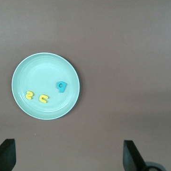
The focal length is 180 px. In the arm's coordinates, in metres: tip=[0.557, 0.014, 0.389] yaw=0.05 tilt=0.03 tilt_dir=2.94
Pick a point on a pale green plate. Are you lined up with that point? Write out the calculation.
Pale green plate: at (40, 68)
Spot straight below the gripper: (82, 83)
Offset right in the picture ≈ -0.126 m
Offset up in the picture ≈ 0.044 m
Picture right, in the arm's axes = (cos(yaw), sin(yaw)) = (cos(0.05), sin(0.05)) = (0.999, 0.050)
Picture up, in the arm's axes = (-sin(yaw), cos(yaw)) = (-0.050, 0.999)
Move = offset right · picture right + offset up · picture up = -0.126 · (0.999, 0.050) + 0.044 · (-0.050, 0.999) = (-0.128, 0.038) m
Target = tip + move = (0.557, 0.014) + (-0.128, 0.038) = (0.429, 0.052) m
Length of the move = √((-0.128)² + 0.038²) = 0.134 m
Lined up (within 0.02 m)? 0.134 ≥ 0.02, so no
